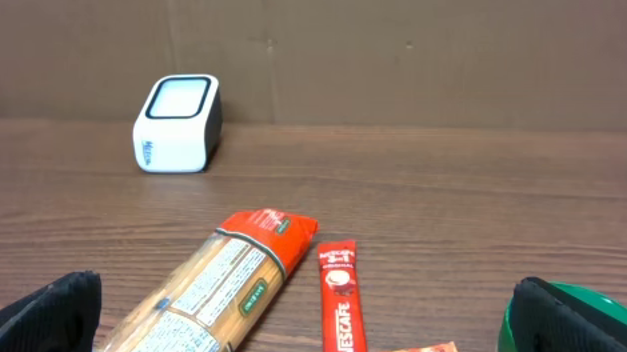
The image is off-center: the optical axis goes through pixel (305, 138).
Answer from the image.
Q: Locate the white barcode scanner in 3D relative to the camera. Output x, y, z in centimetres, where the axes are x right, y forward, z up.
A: (-15.0, 52.1, 2.3)
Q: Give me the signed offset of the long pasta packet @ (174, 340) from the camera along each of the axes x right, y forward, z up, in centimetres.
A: (-8.0, 26.2, -12.3)
